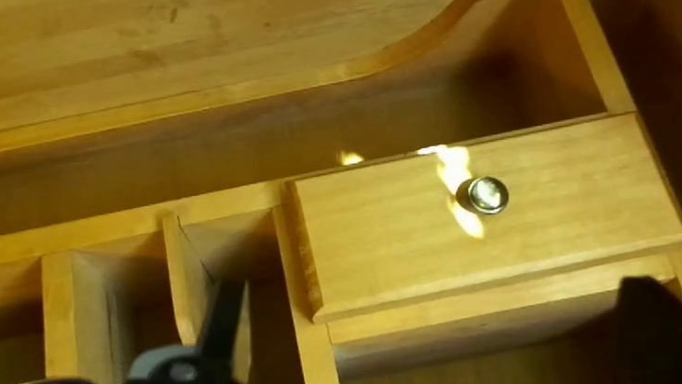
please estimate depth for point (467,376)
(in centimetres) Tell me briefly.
Maybe 51.0 centimetres.
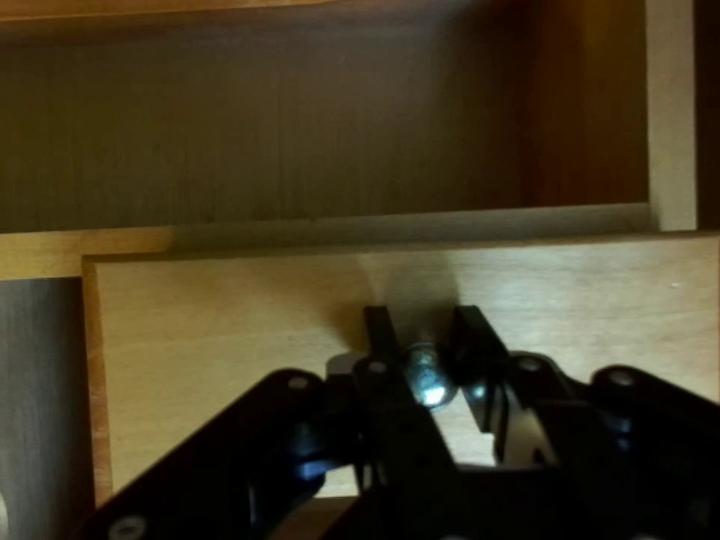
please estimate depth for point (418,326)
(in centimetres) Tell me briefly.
Maybe 18.7 centimetres.
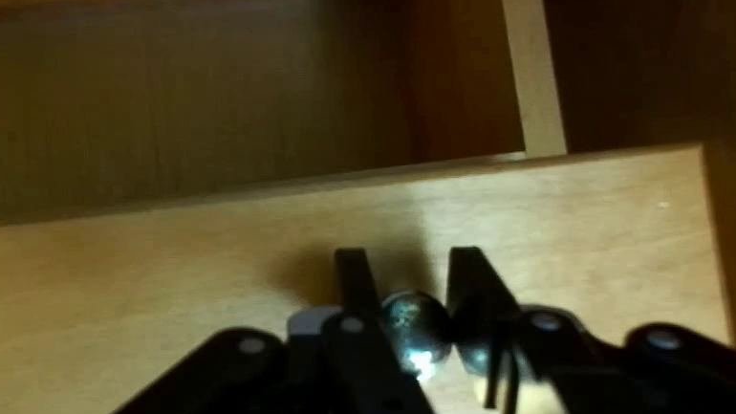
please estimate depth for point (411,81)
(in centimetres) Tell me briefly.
Maybe 41.6 centimetres.
